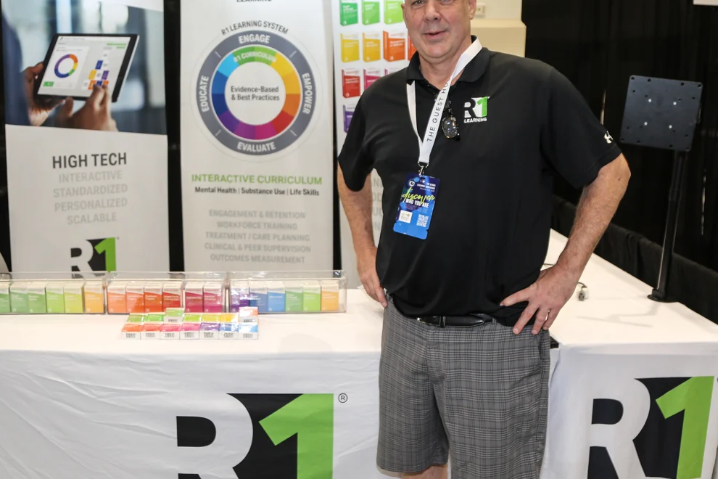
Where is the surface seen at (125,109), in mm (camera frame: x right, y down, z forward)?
(-1101, -612, 3467)

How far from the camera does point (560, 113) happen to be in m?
1.66

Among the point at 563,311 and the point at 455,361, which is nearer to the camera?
the point at 455,361

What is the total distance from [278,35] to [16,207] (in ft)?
4.72

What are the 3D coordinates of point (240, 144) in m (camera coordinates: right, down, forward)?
(-0.57, -0.46, 3.58)

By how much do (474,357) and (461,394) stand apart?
9 centimetres

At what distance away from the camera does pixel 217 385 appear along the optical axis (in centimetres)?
207

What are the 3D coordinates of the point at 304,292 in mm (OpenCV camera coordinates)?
(-168, 161, 2349)

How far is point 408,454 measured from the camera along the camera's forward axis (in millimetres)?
1869

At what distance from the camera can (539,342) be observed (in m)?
1.83

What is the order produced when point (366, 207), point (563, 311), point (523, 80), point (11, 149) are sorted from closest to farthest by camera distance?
point (523, 80)
point (366, 207)
point (563, 311)
point (11, 149)

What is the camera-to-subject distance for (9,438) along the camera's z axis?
2090 mm

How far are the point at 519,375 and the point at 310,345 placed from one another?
0.62 m

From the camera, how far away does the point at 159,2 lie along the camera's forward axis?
349 centimetres

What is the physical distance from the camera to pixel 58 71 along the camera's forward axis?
3.31 metres

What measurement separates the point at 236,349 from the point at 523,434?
778 millimetres

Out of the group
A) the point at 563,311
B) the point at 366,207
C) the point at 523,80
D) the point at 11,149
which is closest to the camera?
the point at 523,80

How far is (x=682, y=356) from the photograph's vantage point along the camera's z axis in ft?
7.30

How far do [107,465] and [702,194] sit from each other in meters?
4.75

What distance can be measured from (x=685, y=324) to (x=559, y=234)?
1325 millimetres

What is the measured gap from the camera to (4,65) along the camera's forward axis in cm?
327

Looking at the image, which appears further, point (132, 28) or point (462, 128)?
point (132, 28)

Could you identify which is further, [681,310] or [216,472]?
[681,310]
